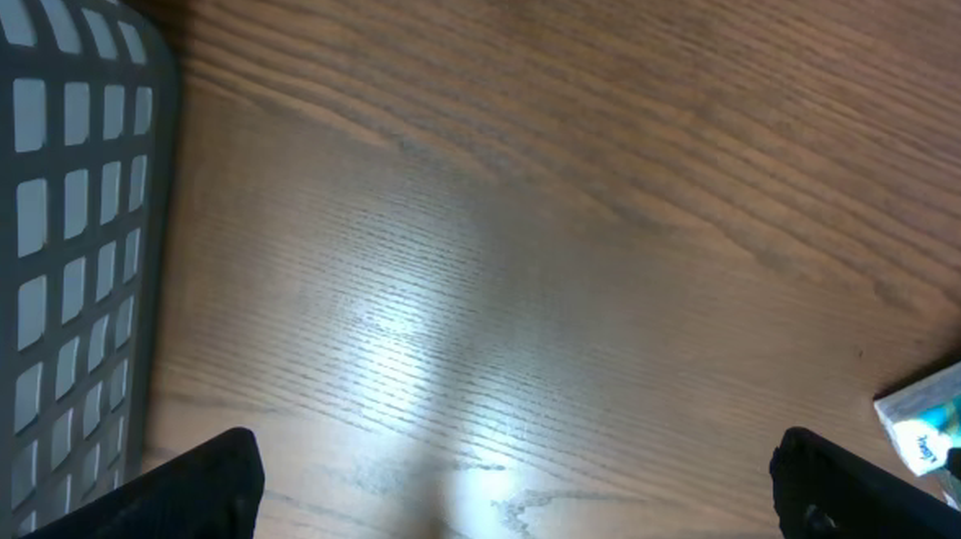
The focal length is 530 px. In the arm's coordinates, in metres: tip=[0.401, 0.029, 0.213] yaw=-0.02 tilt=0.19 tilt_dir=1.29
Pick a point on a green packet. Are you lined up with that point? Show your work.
Green packet: at (960, 407)
Going straight down, the gripper lands at: (490, 230)
Gap right in the image: about 0.291 m
Gap up in the image: about -0.106 m
Image right, in the arm's axes = (cos(yaw), sin(yaw)) = (cos(-0.02), sin(-0.02)) = (1.000, -0.020)
Image up, in the arm's axes = (-sin(yaw), cos(yaw)) = (0.020, 1.000)
Move = gap right * image right + gap up * image up = 0.291 * (1.000, -0.020) + (-0.106) * (0.020, 1.000) = (0.289, -0.112) m
Target = tip + move = (0.401, 0.029) + (0.289, -0.112) = (0.690, -0.083) m
Length of the move = sqrt(0.289^2 + (-0.112)^2) = 0.310 m
Lined up (within 0.02 m)? 0.310 >= 0.02, so no
